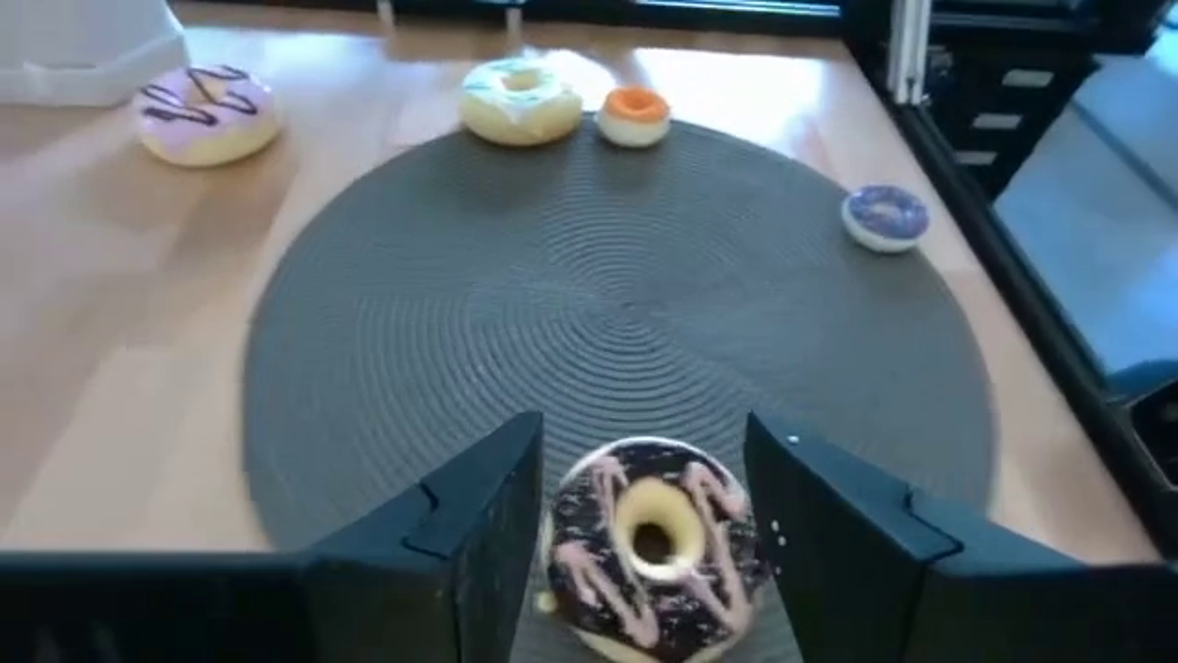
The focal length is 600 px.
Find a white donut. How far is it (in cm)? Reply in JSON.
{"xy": [519, 98], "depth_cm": 40.1}
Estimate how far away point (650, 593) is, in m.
0.203
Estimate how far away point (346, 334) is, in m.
0.301
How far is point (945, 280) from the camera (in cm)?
36.8
